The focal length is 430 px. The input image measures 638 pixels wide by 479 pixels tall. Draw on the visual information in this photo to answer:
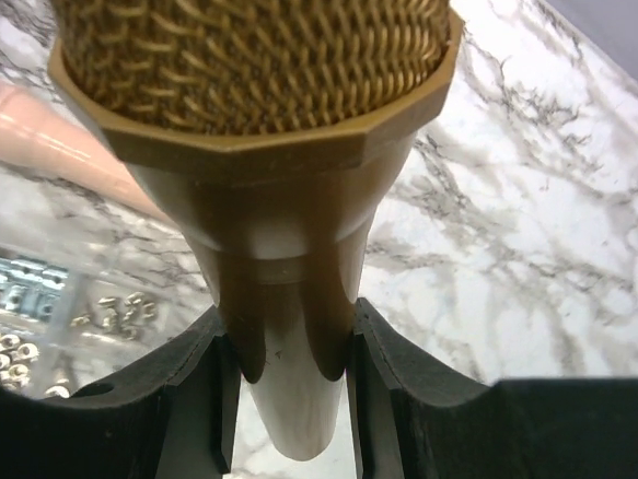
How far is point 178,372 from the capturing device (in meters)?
0.081

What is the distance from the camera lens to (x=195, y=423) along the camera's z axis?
79 millimetres

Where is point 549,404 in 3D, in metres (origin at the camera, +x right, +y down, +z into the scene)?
(0.018, 0.013, 0.032)

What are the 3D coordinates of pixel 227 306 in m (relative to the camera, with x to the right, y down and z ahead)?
(-0.020, 0.014, 0.092)

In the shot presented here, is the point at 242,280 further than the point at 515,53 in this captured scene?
No

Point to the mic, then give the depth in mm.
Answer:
[255,149], 51 mm

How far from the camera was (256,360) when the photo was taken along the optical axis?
0.356 ft

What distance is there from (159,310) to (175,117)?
0.274 metres

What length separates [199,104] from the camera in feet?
0.166

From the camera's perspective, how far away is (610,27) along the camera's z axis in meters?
0.435

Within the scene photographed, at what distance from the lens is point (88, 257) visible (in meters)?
0.291

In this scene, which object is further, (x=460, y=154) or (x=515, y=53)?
(x=515, y=53)

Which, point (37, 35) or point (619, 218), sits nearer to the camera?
point (37, 35)

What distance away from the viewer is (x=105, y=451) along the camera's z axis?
0.165ft

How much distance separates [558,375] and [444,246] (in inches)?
6.48

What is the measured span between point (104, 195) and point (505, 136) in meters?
0.343

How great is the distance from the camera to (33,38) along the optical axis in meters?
0.297

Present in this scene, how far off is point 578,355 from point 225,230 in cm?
43.7
